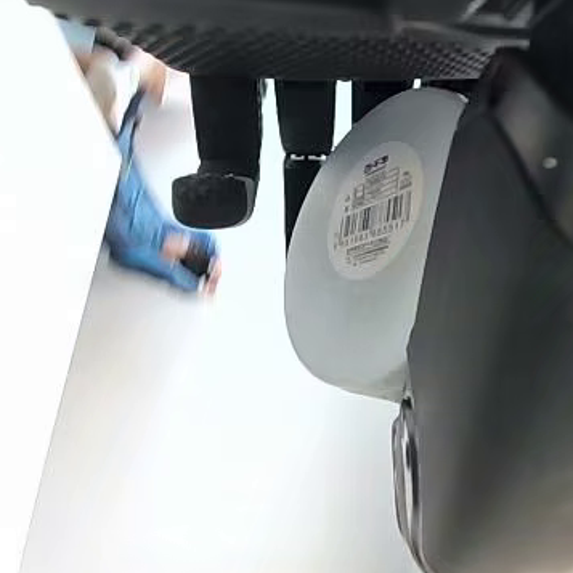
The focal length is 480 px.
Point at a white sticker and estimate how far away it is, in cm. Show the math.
Position in the image: (376, 214)
Edges: (346, 276), (404, 145)
Apparent size = √((404 − 346)² + (276 − 145)²) = 143 px
True size ≈ 2.8 cm
Distance from the camera = focal length × true size ÷ apparent size = 480 × 2.8 ÷ 143 = 9.4 cm
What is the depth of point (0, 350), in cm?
50.4
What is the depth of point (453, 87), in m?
0.10
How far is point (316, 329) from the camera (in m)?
0.10
